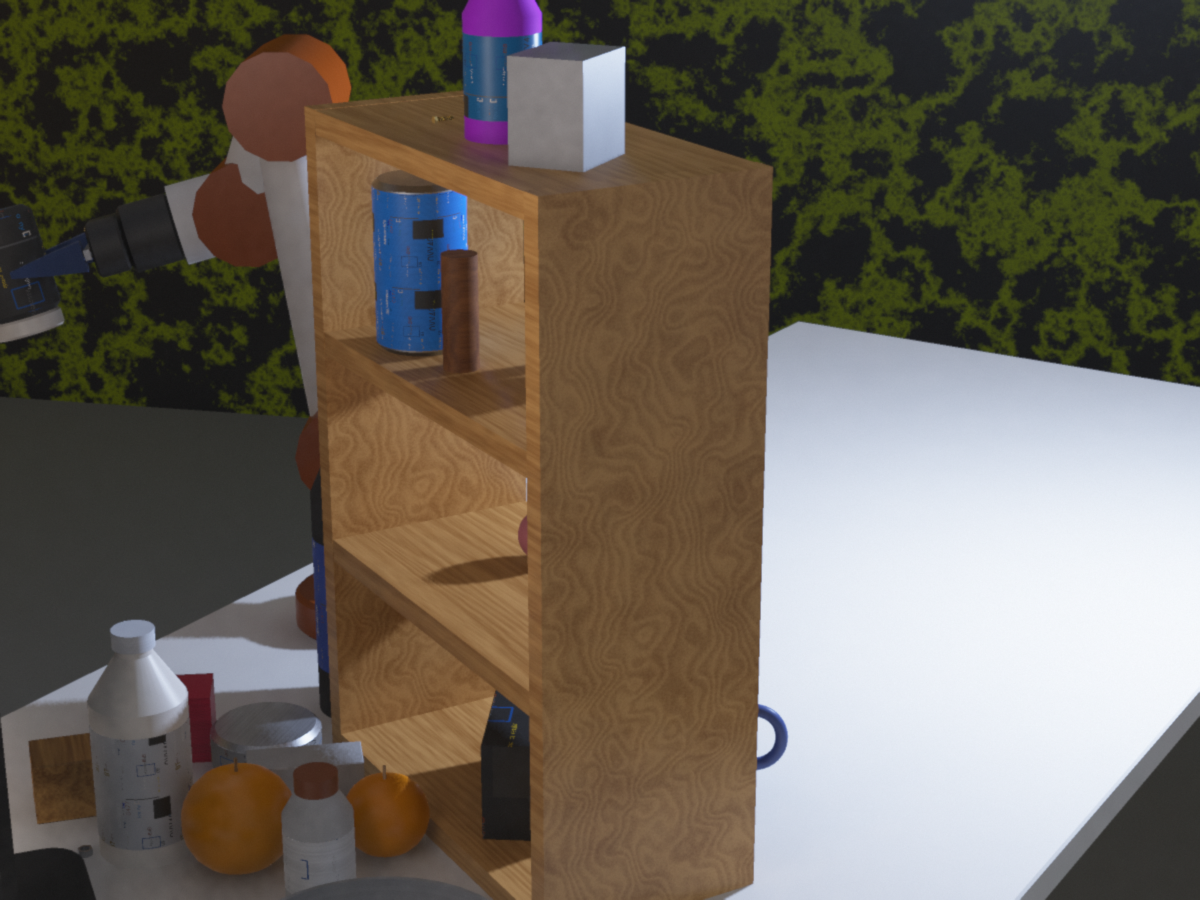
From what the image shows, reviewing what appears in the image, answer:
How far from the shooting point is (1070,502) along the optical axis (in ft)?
7.33

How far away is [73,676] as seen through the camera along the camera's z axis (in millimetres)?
3829

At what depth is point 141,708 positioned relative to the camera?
1.50 m

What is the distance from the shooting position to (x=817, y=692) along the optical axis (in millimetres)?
1808

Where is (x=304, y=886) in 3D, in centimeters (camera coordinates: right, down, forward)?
(-19.9, 29.4, 146.5)

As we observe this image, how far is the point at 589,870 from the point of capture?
1.44 m

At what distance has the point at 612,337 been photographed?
4.349ft

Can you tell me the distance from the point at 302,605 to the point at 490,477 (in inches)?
11.53

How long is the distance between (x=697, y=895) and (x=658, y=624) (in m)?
0.21

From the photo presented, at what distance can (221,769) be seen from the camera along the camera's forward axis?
1.52m

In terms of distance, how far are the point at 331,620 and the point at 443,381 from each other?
284 millimetres

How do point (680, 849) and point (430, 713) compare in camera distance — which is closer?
point (680, 849)

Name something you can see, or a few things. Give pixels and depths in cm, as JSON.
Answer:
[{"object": "bottle", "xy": [317, 830], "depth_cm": 145.0}, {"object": "can", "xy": [412, 259], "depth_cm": 150.5}]

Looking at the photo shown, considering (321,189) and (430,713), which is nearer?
(321,189)

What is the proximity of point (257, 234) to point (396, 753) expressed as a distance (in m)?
0.47

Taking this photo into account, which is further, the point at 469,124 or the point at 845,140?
the point at 845,140

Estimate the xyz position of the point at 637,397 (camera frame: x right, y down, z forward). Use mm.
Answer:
(23, -33, 1348)

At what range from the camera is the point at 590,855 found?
4.704 feet
